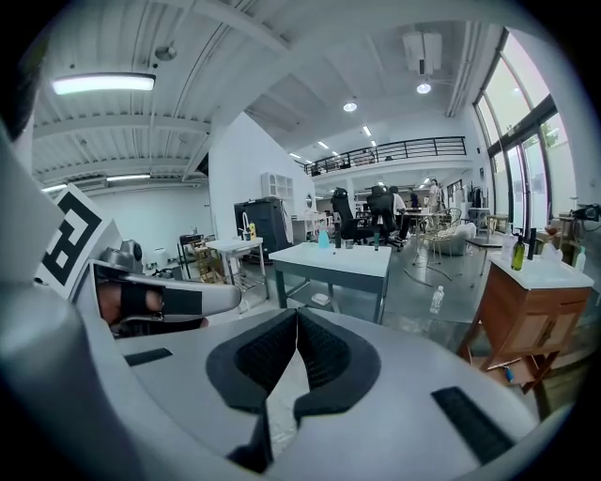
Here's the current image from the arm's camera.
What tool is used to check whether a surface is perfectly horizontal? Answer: A spirit level
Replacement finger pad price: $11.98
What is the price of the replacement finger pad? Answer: $11.98
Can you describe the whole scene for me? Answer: A gripper is in the foreground of a wide fisheye view of a bright, white-walled workshop or studio with a high ceiling. A white-topped table stands in the middle, with a wooden cabinet holding bottles on the right and office chairs further back. Tall windows line the right side, and a railed upper level runs across the back.
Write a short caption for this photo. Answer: A fisheye view past a gripper into a bright, open workshop with tables, chairs and tall windows.
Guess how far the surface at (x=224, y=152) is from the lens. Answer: 1.87 m
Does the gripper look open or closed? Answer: Closed or nearly closed, tips together
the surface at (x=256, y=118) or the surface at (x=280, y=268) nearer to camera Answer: the surface at (x=280, y=268)
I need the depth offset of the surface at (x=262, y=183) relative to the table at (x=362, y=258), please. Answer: 2.73 m
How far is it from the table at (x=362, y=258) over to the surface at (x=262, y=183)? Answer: 3.36 m
